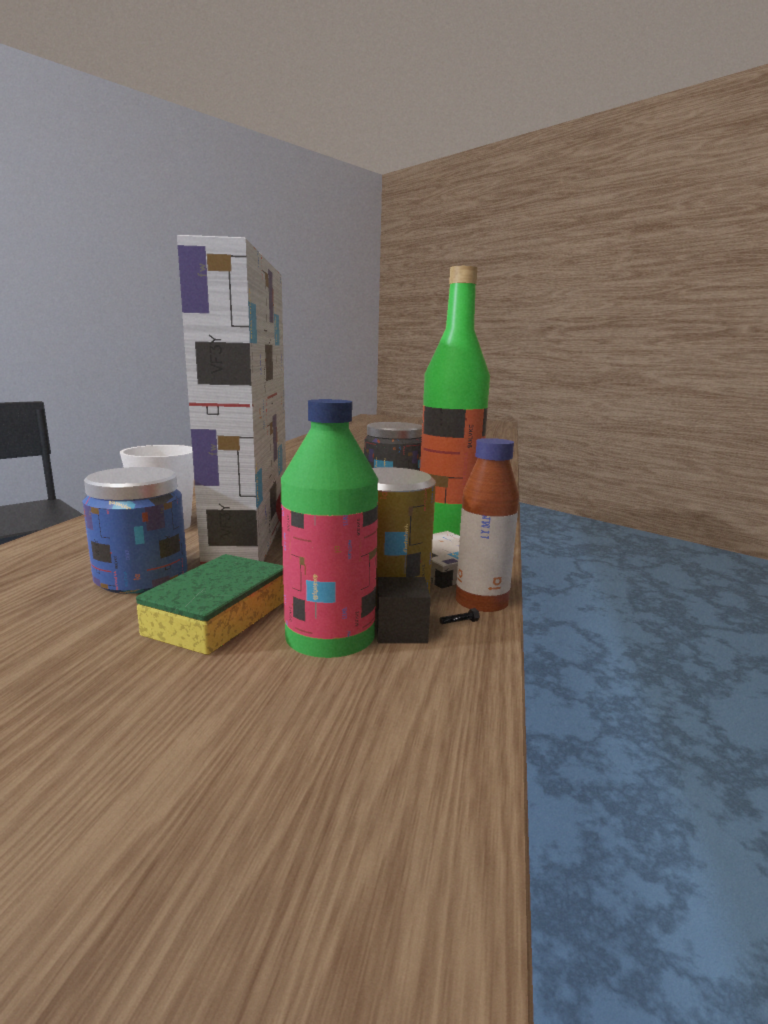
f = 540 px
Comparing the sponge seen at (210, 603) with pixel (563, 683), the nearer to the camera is the sponge seen at (210, 603).
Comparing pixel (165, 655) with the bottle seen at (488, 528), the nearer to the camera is pixel (165, 655).
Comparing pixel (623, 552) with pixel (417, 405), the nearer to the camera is pixel (623, 552).
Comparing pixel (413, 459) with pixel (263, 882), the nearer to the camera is pixel (263, 882).
